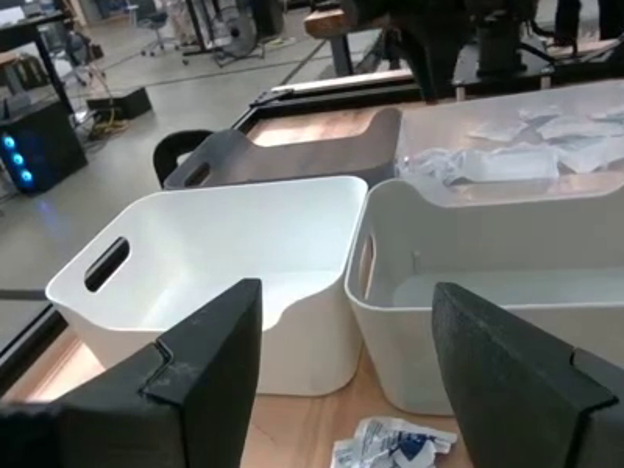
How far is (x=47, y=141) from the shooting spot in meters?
3.324

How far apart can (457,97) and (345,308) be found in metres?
0.539

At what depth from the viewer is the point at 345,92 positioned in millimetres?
841

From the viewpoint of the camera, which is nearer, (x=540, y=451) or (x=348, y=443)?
(x=540, y=451)

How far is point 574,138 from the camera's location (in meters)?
0.526

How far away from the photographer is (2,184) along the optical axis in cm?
373.0

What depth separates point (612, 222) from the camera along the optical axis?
33.1 centimetres

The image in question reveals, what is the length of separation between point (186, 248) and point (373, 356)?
23.2cm

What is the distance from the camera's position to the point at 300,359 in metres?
0.297

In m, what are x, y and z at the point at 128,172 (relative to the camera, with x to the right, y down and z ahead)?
(-1.230, -0.415, 3.372)

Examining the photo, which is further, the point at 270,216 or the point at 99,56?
the point at 99,56

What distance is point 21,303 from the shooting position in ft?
7.412

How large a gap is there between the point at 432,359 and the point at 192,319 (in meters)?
0.184

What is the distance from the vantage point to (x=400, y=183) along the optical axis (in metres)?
0.336

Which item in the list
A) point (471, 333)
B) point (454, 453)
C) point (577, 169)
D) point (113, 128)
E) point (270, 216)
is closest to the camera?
point (471, 333)

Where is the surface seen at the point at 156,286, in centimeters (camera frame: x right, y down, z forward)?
(-13.0, 4.4, 42.3)

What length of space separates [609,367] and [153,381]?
61 mm

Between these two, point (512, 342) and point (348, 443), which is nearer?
point (512, 342)

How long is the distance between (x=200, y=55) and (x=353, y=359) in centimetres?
505.7

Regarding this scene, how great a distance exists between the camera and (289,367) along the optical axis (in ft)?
0.996

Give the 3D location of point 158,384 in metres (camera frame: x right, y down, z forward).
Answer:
(-0.019, 0.019, 0.063)

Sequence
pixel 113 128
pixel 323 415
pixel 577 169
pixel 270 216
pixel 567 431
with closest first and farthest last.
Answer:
pixel 567 431 < pixel 323 415 < pixel 270 216 < pixel 577 169 < pixel 113 128

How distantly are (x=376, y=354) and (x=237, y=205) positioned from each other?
19.5 centimetres
